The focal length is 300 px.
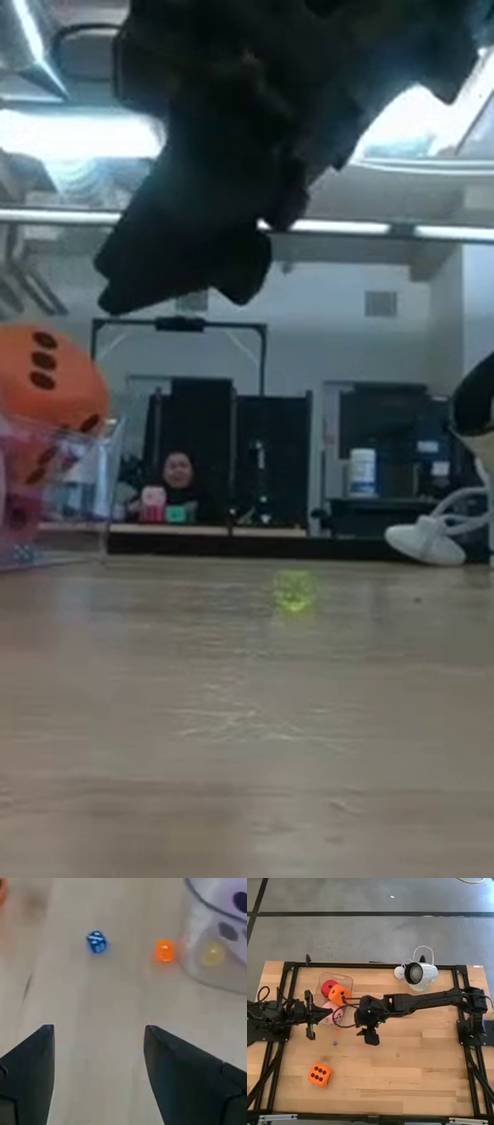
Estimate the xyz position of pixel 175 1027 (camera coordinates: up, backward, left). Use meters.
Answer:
(-0.020, -0.246, -0.040)

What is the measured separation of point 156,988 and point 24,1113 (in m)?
0.201

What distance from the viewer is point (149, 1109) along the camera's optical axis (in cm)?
22.8

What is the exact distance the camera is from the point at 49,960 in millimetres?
262

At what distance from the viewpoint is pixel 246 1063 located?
0.237 m

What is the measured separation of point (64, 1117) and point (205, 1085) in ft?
0.593

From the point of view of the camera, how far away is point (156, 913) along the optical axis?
27.6 centimetres

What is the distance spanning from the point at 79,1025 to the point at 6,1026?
0.065m

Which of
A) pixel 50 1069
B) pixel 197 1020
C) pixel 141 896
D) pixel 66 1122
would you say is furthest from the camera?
pixel 141 896

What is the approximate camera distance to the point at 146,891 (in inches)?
11.17

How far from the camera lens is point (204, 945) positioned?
26.2 cm

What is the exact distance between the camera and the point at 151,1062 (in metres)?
0.101

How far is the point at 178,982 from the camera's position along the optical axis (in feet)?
0.843

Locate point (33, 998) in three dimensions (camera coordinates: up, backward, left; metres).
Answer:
(0.002, -0.252, 0.080)

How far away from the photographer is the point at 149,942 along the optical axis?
0.878 ft

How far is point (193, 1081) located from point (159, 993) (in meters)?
0.181

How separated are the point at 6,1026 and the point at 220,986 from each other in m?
0.181

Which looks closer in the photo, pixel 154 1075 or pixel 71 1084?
pixel 154 1075

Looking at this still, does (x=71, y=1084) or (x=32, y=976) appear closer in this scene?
(x=71, y=1084)

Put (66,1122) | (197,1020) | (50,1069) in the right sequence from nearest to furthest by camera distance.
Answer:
(50,1069), (66,1122), (197,1020)

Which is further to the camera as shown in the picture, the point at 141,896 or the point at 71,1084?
the point at 141,896

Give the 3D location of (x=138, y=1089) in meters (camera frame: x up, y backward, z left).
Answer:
(-0.067, -0.232, -0.010)

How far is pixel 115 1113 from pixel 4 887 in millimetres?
227
